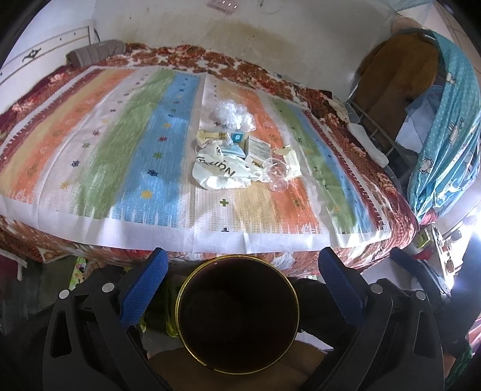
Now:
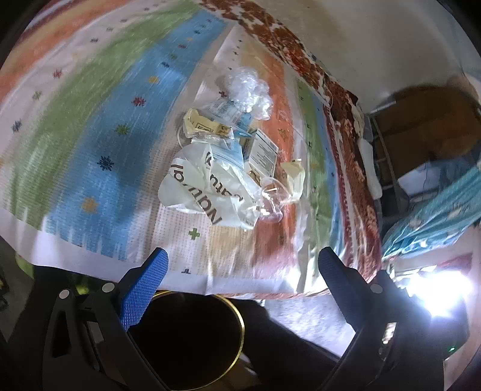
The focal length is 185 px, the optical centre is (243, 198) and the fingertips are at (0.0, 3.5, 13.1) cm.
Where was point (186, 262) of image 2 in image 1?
[223, 222]
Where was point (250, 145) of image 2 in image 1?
[247, 146]
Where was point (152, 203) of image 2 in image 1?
[190, 189]
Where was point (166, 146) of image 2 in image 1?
[190, 159]
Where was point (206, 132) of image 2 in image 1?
[212, 139]
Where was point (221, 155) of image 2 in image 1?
[227, 151]
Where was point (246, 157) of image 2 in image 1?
[246, 153]
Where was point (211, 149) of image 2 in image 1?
[218, 146]
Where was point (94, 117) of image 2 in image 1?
[136, 151]
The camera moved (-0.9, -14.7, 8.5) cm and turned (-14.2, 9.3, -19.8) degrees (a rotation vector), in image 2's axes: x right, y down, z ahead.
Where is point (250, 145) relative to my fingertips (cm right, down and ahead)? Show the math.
In image 1: (247, 146)
Lens distortion: small
With the camera's turn undone = (247, 146) rotated by (14.2, -9.3, 19.8) degrees = (244, 92)
Shift in y = 92 − 145 = -53 px
Pixels from centre = 92 − 198 = -106 px
Depth = (focal length × move down − pixels from centre × move ahead) / shift = (185 × (-14.7) − (-106) × 8.5) / (-53) = (-2719.5 − (-901)) / (-53) = -1818.5 / (-53) = 34.3 cm
Right of the camera ≈ 1.5 cm
Down from the camera ≈ -10.3 cm
From the fingertips = (right, down, depth) − fingertips = (1.5, -10.3, 34.3) − (0.0, 3.5, 13.1) = (1.5, -13.8, 21.2) cm
Between the fingers? no
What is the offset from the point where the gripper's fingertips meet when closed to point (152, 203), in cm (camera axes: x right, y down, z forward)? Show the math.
In image 1: (190, 189)
Lens distortion: small
With the camera's turn undone = (190, 189) rotated by (14.2, -9.3, 19.8) degrees = (167, 115)
Shift in y = 115 − 203 = -88 px
Pixels from centre = 115 − 198 = -83 px
Depth = (focal length × move down − pixels from centre × move ahead) / shift = (185 × (-14.7) − (-83) × 8.5) / (-88) = (-2719.5 − (-705.5)) / (-88) = -2014 / (-88) = 22.9 cm
Right of the camera ≈ -12.3 cm
Down from the camera ≈ 0.6 cm
From the fingertips = (right, down, depth) − fingertips = (-12.3, 0.6, 22.9) − (0.0, 3.5, 13.1) = (-12.3, -2.9, 9.8) cm
Between the fingers? no
